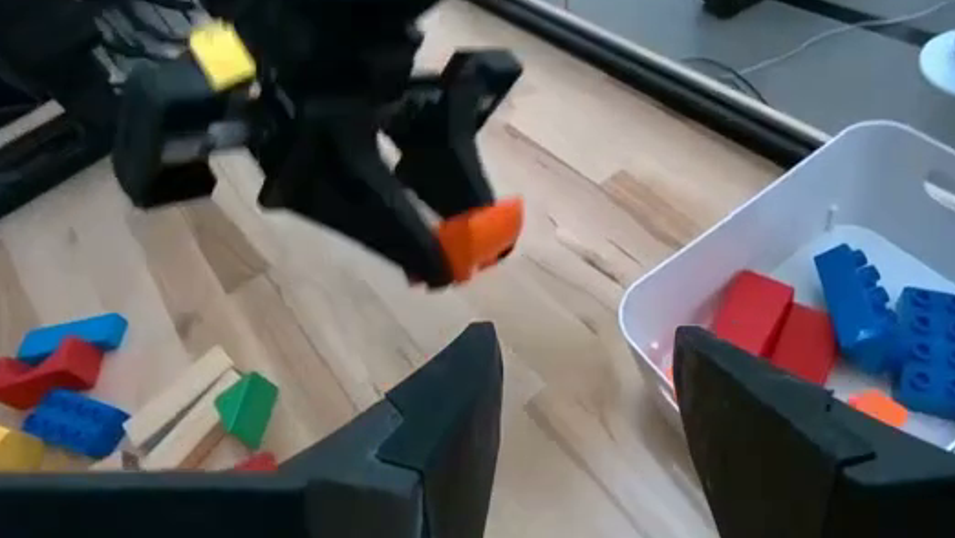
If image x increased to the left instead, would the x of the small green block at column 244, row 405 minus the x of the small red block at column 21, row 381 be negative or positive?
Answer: negative
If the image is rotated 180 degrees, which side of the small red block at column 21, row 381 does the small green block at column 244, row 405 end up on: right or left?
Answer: left
